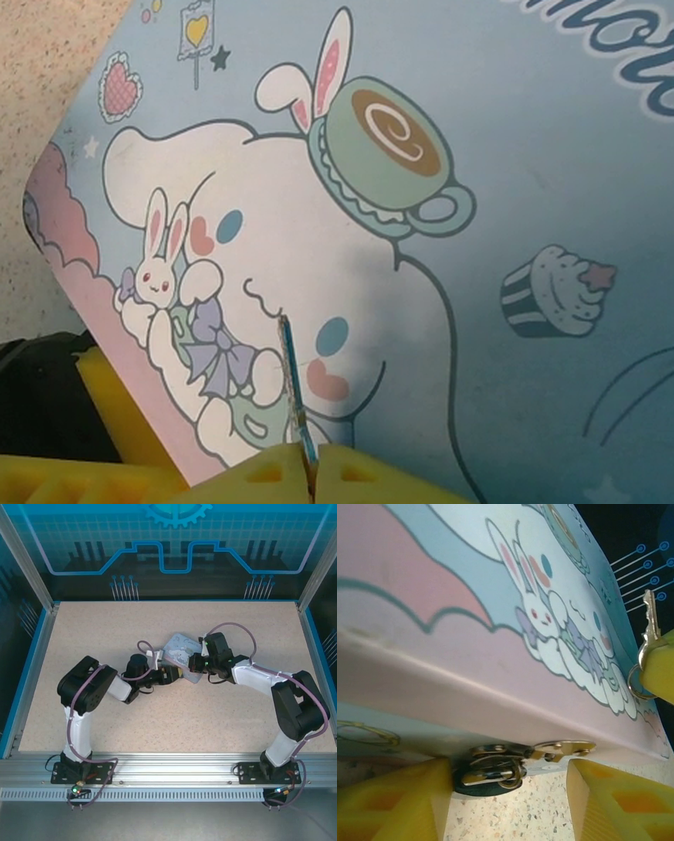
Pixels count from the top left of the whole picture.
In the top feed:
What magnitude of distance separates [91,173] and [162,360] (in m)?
0.059

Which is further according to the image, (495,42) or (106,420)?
(106,420)

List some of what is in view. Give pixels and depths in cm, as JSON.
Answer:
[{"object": "lid", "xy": [531, 209], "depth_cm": 9.2}]

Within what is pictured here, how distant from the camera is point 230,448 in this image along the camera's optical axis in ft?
0.363

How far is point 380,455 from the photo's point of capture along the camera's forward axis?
0.095 meters

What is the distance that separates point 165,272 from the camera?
130mm

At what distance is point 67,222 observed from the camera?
0.150 m

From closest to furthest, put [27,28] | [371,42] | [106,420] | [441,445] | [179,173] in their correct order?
[441,445], [371,42], [179,173], [106,420], [27,28]

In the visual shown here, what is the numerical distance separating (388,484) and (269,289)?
0.051 meters

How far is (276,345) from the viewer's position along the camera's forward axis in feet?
0.364

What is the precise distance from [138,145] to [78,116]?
2.7 centimetres

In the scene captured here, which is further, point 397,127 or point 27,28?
point 27,28

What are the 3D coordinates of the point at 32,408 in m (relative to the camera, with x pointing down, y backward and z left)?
(0.050, -0.169, 0.097)

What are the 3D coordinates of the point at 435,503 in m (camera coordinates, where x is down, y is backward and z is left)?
(0.033, -0.071, -0.013)

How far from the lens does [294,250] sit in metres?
0.114

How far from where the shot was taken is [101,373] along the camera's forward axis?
6.51 inches

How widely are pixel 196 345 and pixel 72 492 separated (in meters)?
0.043

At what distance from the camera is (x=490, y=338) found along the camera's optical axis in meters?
0.091
